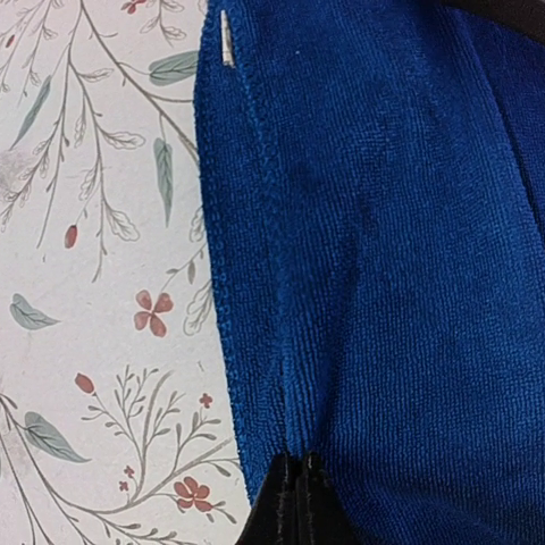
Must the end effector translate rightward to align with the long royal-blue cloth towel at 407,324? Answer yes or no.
Yes.
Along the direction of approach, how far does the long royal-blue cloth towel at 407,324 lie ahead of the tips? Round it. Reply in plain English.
2cm more.
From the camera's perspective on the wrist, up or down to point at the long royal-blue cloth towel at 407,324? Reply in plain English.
Up, as the camera sees it.
